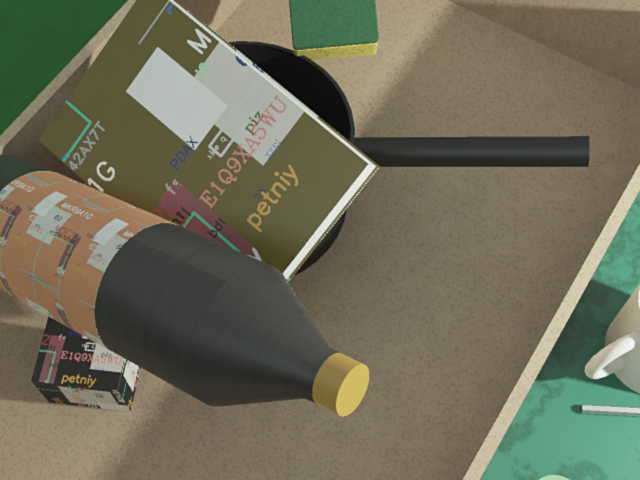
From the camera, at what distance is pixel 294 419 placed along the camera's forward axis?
0.690 meters

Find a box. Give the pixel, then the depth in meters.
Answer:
(82, 371), 0.653 meters

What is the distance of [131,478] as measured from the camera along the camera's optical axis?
67.0cm

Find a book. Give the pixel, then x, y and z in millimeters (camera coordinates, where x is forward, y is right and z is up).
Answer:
(206, 139), at (615, -74, 66)

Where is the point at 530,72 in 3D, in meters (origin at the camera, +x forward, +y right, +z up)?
(0.835, 0.187, 0.149)

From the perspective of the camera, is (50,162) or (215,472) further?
(50,162)

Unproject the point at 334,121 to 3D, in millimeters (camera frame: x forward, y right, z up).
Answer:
(748, 12, 94)

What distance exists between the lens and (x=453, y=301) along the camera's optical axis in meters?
0.733

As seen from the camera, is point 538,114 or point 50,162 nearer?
point 50,162

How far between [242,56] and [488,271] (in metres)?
0.261

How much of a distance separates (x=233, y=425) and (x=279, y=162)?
0.208 m

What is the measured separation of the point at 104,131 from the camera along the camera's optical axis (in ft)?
2.081

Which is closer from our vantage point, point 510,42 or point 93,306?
point 93,306

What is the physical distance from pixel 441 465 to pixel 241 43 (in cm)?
35.2

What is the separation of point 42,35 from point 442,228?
2.376 ft

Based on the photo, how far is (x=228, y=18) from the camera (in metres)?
0.863

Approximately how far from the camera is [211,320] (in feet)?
1.659

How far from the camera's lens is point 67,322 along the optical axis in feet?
1.904

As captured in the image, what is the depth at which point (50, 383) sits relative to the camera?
0.651 metres
